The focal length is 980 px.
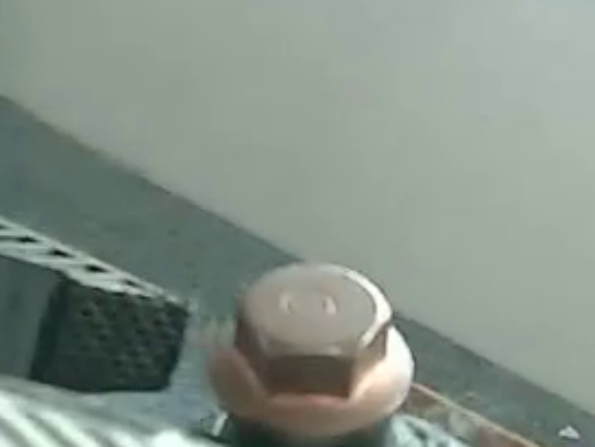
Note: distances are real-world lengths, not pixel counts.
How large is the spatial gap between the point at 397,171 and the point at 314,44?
3.65 inches

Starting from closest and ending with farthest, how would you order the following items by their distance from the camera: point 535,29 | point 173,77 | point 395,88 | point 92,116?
point 535,29 < point 395,88 < point 173,77 < point 92,116

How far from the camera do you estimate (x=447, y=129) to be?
21.30 inches

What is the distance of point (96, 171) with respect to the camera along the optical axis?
70.9 centimetres

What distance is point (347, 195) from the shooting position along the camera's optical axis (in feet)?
1.946

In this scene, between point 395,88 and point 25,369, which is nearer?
point 25,369

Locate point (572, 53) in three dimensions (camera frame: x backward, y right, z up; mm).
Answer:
(-489, 138, 86)

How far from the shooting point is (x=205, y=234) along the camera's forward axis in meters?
0.644

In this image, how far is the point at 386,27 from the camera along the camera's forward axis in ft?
1.822

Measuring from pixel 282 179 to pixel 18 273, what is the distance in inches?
19.95

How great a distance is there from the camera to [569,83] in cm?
49.2

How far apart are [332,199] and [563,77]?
16.7 centimetres

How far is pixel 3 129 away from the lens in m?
0.750

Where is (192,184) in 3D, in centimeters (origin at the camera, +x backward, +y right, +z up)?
(-67.4, -7.1, 2.7)

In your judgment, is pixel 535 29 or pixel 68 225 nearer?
pixel 535 29

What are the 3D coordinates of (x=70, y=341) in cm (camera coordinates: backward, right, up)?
(-12.2, -2.7, -1.4)

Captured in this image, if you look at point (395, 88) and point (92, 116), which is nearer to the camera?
point (395, 88)

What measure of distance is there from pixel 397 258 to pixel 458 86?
0.109 m

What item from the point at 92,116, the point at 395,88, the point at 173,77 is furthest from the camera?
the point at 92,116

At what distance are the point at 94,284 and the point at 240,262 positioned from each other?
49.4 cm

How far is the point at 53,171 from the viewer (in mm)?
694

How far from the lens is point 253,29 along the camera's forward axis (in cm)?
61.7

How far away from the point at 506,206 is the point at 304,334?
44.2 centimetres
